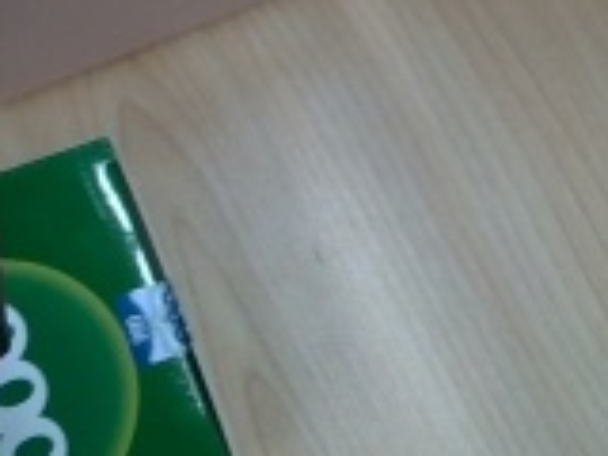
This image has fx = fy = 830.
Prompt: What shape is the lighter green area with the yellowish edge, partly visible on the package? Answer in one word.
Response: Circle

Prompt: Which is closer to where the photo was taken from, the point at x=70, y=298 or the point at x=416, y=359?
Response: The point at x=70, y=298, it seems.

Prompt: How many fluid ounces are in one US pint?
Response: 16 fluid ounces

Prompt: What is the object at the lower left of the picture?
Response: It is a glossy green box or package with a blue and white sticker on its edge.

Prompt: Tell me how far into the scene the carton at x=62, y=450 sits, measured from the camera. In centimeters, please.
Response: Close to 16.3 cm.

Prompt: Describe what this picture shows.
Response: A blurry close-up shows part of a shiny green package on a light wood-grain surface, with a plain pinkish-brown area in the top left corner.

